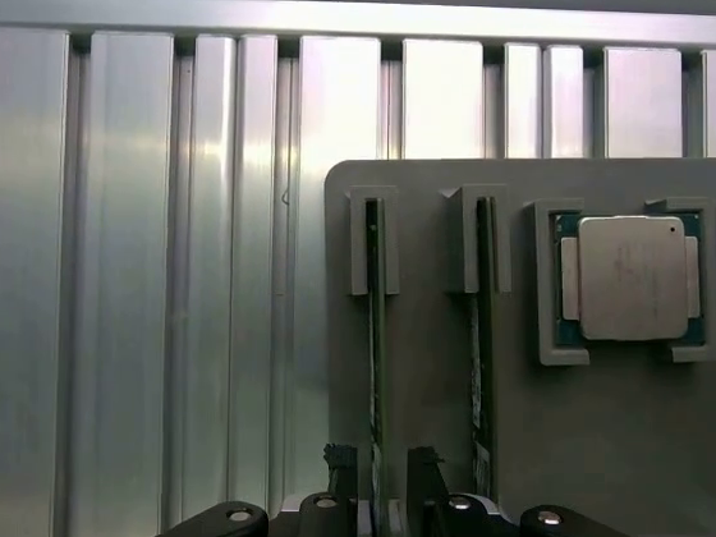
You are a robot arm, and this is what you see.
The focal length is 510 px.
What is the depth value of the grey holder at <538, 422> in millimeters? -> about 181 mm
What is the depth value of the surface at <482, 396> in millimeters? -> about 167 mm
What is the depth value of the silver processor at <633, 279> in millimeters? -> about 172 mm
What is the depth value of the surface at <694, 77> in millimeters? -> about 201 mm
